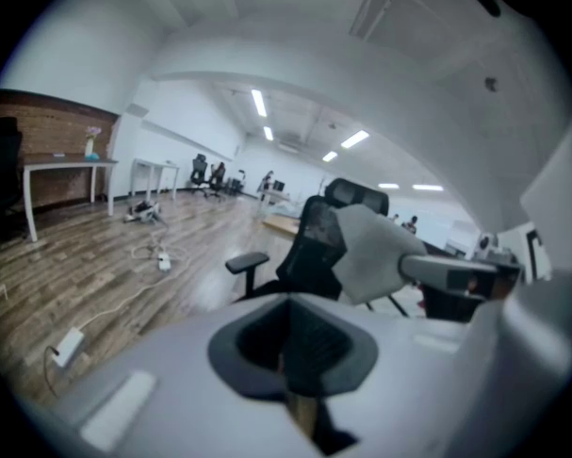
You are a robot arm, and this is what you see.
The range from the camera to point (250,267) is 58 cm.
The range from the camera to point (352,247) is 17 cm.
The range from the camera to point (304,245) is 78 cm.
The range from the camera to point (405,139) is 127 cm.
